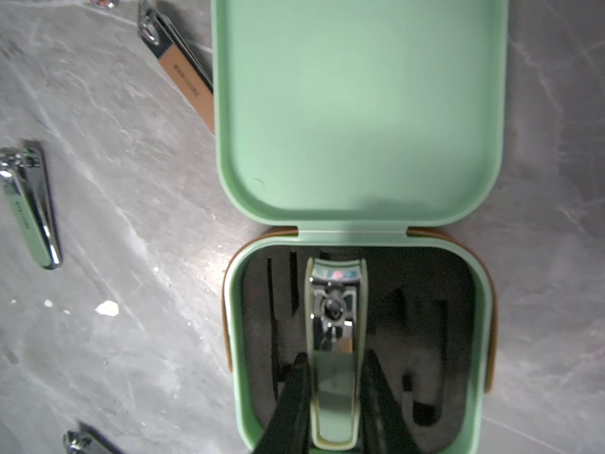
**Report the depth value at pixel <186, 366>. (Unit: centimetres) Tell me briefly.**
Roughly 14.6 centimetres from the viewpoint.

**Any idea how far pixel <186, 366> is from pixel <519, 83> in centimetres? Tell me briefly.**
Estimated: 20.0 centimetres.

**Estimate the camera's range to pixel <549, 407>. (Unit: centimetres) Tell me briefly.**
Estimated at 11.5 centimetres.

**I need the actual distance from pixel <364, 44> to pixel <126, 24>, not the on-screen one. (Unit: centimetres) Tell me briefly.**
Around 10.5 centimetres.

